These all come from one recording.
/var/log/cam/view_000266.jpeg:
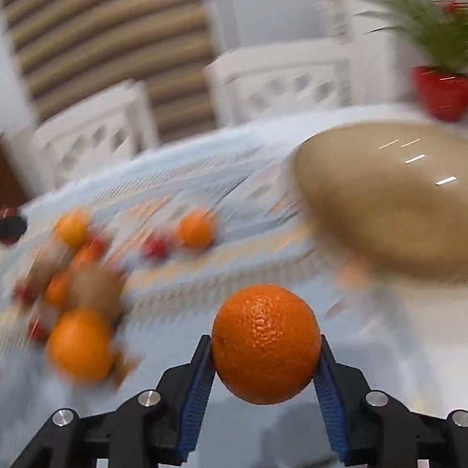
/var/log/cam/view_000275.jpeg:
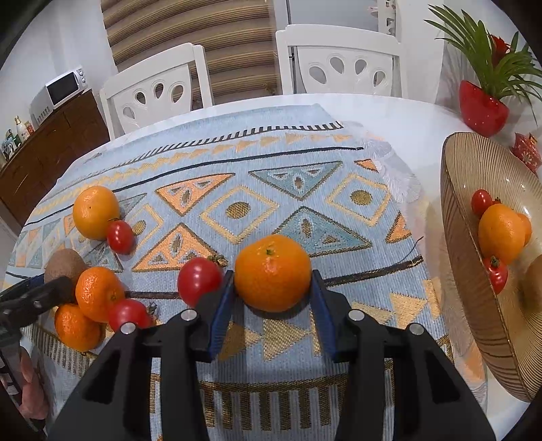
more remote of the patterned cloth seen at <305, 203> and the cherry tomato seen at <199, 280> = patterned cloth
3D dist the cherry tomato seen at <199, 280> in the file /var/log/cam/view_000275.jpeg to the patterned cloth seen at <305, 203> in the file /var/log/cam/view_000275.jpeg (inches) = 4
